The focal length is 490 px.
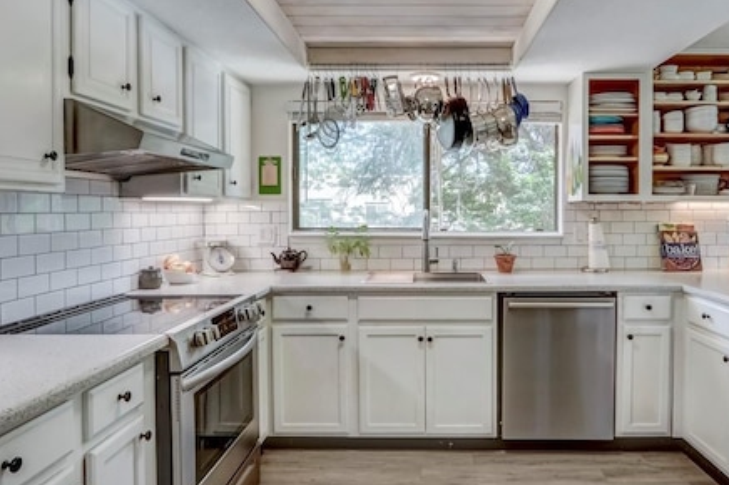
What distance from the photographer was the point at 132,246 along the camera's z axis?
8.76 ft

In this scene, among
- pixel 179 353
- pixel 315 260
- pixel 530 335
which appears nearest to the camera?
pixel 179 353

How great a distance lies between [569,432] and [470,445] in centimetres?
54

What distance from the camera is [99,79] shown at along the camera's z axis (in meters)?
1.86

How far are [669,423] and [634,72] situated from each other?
202 centimetres

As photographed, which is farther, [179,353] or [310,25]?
[310,25]

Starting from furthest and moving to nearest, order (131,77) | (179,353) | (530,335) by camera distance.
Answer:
(530,335), (131,77), (179,353)

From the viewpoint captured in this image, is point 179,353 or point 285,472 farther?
point 285,472

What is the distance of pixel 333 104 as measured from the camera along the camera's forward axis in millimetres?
2908

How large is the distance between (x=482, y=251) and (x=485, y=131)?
844mm

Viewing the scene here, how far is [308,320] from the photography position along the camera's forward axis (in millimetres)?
2744

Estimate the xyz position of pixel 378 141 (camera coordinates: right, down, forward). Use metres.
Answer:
(0.11, -0.69, 3.29)

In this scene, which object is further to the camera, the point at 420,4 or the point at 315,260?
the point at 315,260

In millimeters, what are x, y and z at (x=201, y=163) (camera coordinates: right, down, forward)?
(-668, -338, 2146)

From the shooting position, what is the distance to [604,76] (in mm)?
2780

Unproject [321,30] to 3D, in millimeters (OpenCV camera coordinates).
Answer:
(-219, -1142, 2634)

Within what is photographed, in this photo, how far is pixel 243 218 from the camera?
3394mm

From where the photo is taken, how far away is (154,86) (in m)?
2.23

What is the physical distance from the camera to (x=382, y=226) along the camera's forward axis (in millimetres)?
3318

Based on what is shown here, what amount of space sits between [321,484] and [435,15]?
2.35 m

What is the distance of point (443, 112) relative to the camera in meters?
2.65

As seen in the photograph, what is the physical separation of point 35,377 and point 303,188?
2.25 meters

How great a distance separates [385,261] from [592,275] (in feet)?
4.32
